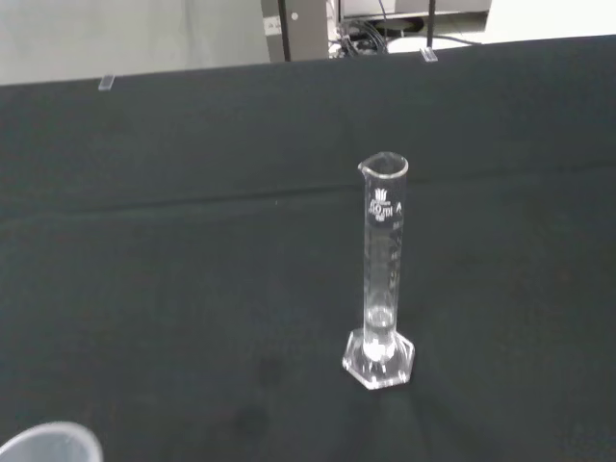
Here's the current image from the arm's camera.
Query: What's the depth to the cylinder seen at (383, 275)?
1. 21 cm
2. 86 cm
3. 42 cm
4. 10 cm
Result: 3
Query: which is nearer, the point at (98, 375) or the point at (274, 275)
1. the point at (274, 275)
2. the point at (98, 375)
Result: 2
Query: The point at (145, 187) — depth?
1. 70 cm
2. 102 cm
3. 216 cm
4. 148 cm
Result: 1
Query: Identify the one closer to the camera: the point at (269, 119) or the point at (192, 379).
1. the point at (192, 379)
2. the point at (269, 119)
Result: 1
